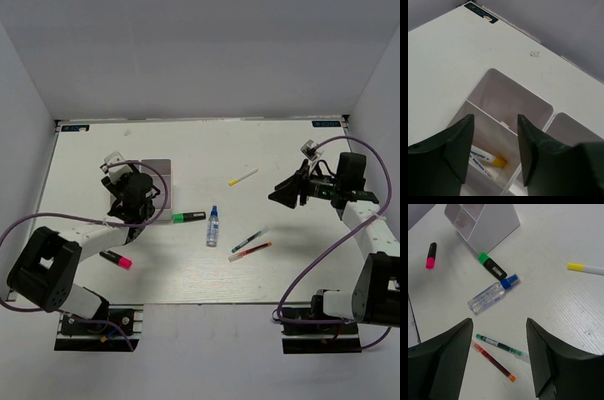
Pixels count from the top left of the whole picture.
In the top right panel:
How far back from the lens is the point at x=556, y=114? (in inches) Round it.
Approx. 7 in.

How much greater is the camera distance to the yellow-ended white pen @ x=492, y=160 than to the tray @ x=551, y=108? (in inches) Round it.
Approx. 2 in.

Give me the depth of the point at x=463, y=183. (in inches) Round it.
Approx. 4 in.

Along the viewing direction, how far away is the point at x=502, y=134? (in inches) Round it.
Approx. 8 in.

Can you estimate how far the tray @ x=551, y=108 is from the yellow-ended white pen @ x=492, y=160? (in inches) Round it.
Approx. 5 in.

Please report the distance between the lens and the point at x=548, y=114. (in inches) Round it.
Approx. 8 in.

